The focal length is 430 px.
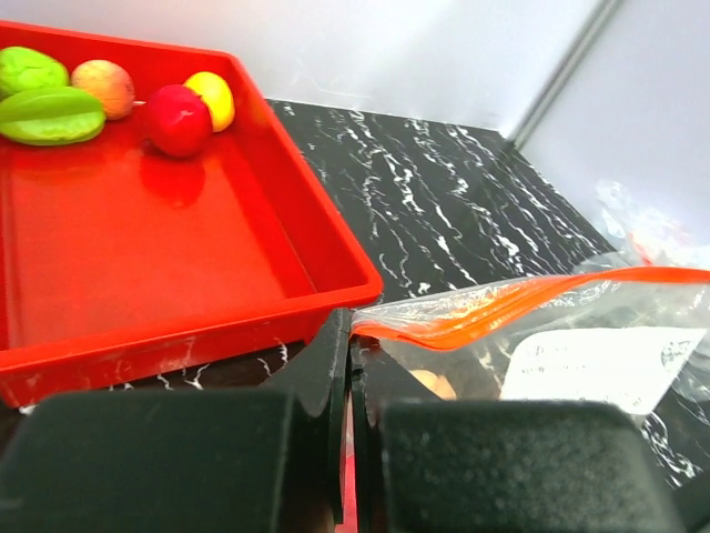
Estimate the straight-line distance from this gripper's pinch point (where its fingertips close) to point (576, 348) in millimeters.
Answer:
133

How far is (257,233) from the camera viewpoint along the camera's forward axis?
475 mm

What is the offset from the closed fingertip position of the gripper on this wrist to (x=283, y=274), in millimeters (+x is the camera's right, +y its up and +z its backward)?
(-74, 15, -297)

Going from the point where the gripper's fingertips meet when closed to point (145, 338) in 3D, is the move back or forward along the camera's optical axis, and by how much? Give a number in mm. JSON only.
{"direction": "forward", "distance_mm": 119}

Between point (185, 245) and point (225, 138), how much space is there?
0.695 ft

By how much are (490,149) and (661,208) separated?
12.78 inches

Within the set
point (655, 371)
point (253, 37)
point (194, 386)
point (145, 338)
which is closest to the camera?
point (655, 371)

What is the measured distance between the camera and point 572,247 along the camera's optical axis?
2.347 feet

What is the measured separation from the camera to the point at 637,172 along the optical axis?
0.790 metres

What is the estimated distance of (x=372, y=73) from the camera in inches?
29.44

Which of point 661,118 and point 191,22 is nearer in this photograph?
point 191,22

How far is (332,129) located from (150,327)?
0.515 m

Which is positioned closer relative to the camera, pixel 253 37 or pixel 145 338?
pixel 145 338

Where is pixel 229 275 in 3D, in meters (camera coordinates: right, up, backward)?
(-0.124, -0.005, -0.421)

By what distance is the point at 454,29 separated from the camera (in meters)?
0.742

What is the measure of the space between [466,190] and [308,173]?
357 mm

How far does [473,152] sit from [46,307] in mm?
734

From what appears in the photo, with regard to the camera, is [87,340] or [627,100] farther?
[627,100]

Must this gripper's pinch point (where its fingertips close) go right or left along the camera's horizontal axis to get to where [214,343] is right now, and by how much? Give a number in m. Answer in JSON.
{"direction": "left", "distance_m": 0.106}

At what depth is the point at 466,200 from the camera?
27.49 inches

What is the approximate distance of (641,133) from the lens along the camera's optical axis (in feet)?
2.550

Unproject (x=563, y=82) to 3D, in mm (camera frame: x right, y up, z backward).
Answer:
(430, 391, -892)

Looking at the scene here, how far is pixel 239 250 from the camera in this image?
44.8 cm

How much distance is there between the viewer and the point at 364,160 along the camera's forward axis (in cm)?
67.3

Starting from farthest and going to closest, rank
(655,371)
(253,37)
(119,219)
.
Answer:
1. (253,37)
2. (119,219)
3. (655,371)

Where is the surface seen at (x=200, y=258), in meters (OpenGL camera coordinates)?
(-0.154, 0.012, -0.424)

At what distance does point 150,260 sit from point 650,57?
2.872 feet
